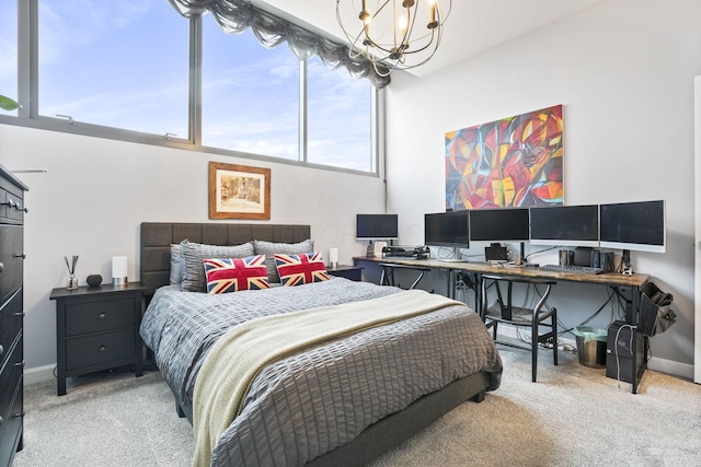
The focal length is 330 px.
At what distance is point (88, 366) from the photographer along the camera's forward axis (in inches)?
93.0

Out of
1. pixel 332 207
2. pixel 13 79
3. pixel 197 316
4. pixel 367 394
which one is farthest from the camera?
pixel 332 207

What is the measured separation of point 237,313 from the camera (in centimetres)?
189

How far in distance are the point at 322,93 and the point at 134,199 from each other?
266 cm

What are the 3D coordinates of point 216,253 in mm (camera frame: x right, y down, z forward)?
(-1187, 174, 2936)

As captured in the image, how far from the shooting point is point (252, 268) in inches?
111

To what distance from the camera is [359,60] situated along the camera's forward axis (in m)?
4.39

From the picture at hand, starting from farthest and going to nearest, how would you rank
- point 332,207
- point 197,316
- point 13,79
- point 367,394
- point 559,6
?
point 332,207 > point 559,6 > point 13,79 > point 197,316 > point 367,394

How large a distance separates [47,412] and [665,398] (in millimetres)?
4004

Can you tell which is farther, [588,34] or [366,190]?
[366,190]

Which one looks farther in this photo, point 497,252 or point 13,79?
point 497,252

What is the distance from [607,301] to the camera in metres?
3.01

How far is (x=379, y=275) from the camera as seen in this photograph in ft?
15.4

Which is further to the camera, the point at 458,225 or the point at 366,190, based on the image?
the point at 366,190

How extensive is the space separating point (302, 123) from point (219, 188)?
1426mm

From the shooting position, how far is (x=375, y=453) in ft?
4.84

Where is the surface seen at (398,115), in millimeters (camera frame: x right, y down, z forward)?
(696, -1727, 4844)

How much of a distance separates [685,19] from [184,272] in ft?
14.8

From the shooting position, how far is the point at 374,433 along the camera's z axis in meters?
1.46

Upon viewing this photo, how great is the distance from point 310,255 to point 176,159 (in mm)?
1566

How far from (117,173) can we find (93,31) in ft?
3.91

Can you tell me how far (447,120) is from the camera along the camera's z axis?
4211 millimetres

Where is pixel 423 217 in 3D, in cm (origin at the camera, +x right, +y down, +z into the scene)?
(100, -22, 454)
